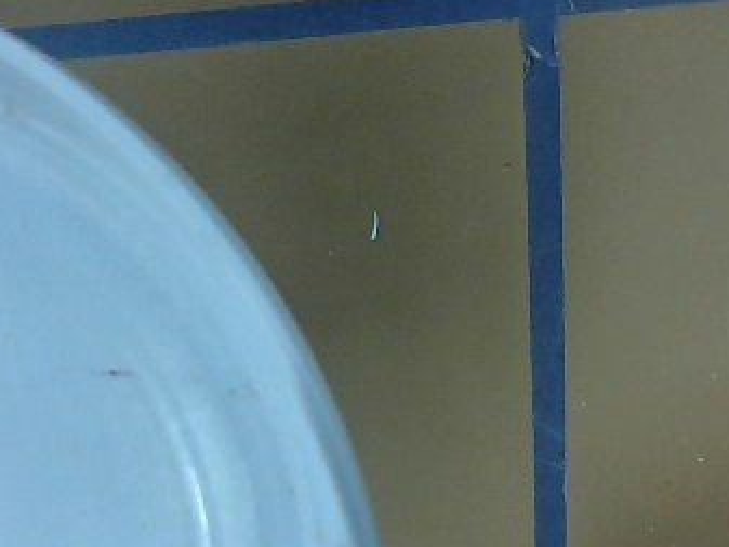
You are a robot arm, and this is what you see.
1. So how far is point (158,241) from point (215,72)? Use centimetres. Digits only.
14.3
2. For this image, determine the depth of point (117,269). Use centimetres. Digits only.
15.5
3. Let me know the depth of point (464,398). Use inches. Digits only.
12.2
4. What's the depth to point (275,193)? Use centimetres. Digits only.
29.2
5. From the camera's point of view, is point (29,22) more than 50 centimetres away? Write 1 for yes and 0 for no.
0
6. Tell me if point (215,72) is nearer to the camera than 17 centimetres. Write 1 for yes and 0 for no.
0
